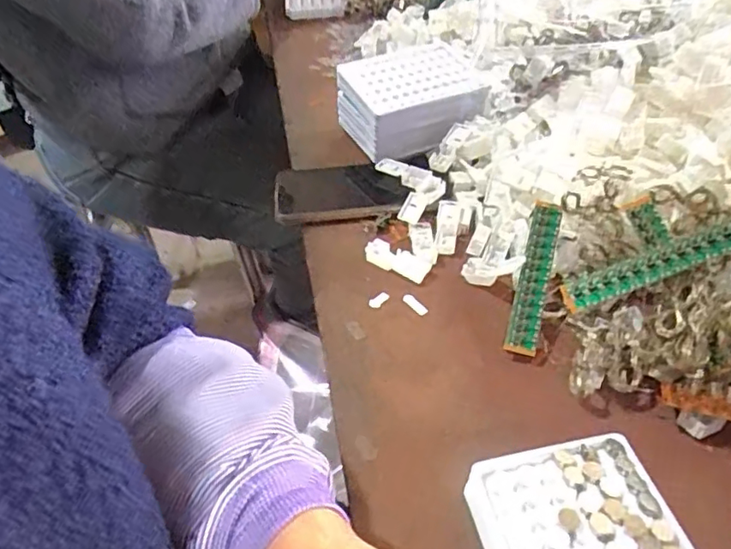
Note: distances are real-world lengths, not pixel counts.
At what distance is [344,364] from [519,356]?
12.6 centimetres

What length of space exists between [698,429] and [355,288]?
25.9 cm

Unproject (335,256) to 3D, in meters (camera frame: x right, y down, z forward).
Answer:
(-0.026, -0.016, 0.504)

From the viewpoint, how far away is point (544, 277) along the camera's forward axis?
0.432 m

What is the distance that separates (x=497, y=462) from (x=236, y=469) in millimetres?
149

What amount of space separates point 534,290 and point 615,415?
0.103 m

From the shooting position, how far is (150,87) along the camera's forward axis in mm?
855

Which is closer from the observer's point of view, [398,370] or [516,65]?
[398,370]

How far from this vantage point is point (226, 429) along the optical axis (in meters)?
0.279

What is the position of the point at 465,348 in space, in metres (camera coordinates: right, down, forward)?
(0.073, 0.054, 0.417)

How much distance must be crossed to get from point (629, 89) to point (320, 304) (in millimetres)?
339

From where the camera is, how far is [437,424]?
376 millimetres

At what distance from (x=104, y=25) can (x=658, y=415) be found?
0.709 m

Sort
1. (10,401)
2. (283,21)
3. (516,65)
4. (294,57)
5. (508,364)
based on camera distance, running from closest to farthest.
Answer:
1. (10,401)
2. (508,364)
3. (516,65)
4. (294,57)
5. (283,21)

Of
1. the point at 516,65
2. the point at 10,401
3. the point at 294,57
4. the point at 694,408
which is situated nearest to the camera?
the point at 10,401

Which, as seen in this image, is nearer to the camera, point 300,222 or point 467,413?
point 467,413

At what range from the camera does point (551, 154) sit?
51.7cm

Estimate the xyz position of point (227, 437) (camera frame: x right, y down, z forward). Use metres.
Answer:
(-0.065, 0.077, 0.275)

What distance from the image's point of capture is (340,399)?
1.310 feet

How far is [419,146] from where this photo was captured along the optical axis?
60.0 centimetres

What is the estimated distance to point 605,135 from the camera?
49.8 cm

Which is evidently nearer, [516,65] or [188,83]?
[516,65]

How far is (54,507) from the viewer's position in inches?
8.19
